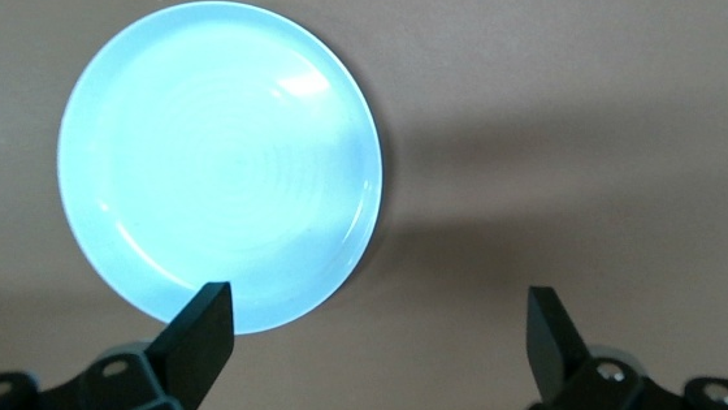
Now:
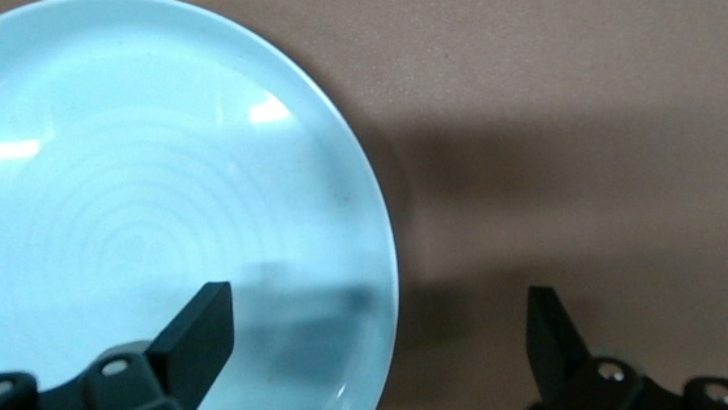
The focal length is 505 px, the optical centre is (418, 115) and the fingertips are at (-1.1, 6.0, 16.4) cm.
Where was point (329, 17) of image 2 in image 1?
[361, 15]
